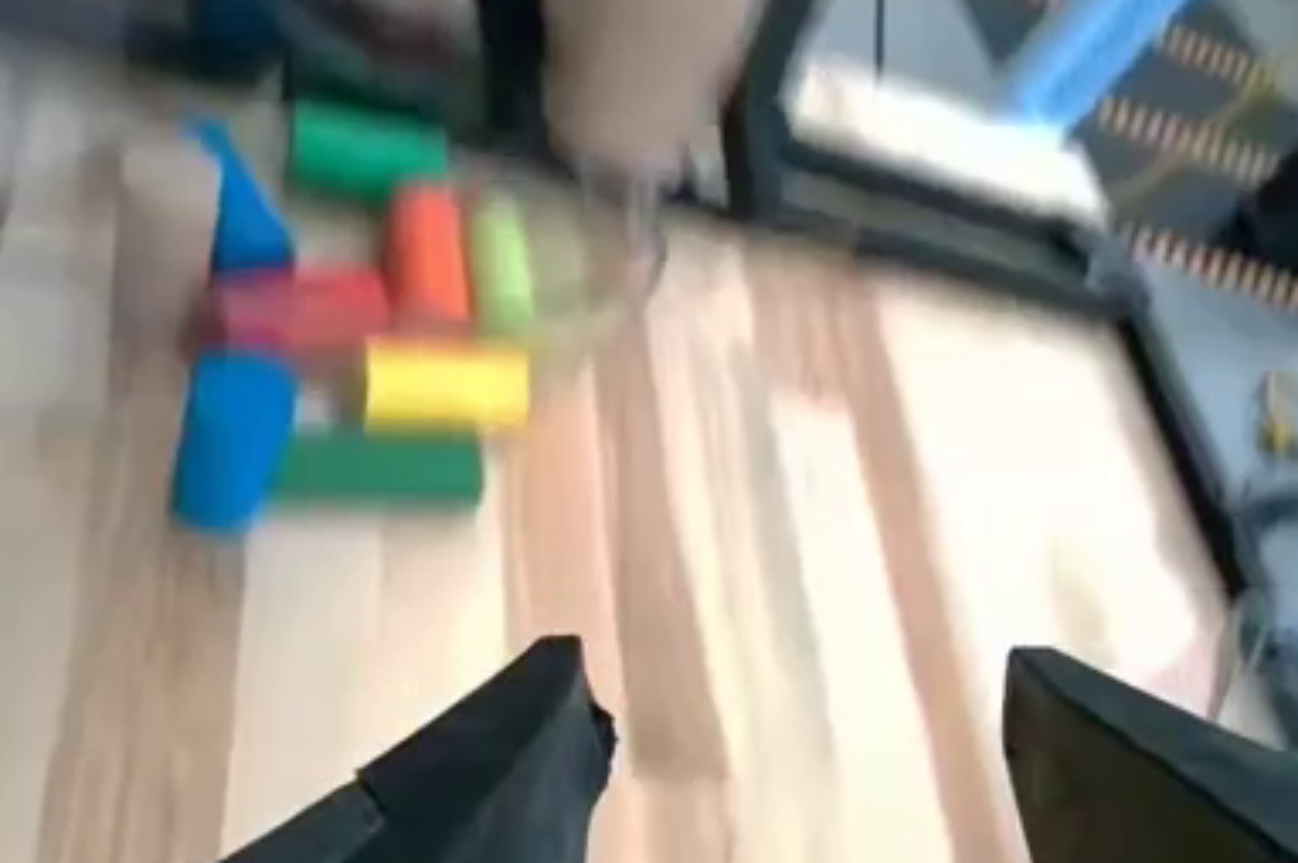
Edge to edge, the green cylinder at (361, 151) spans 0.035 meters.
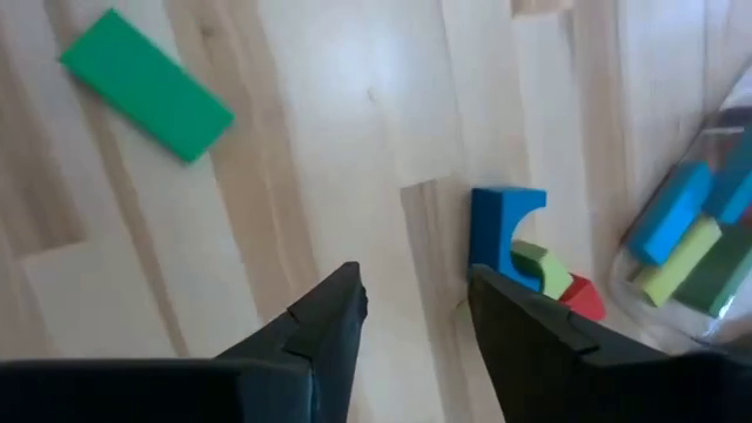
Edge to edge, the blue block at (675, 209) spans 0.029 meters.
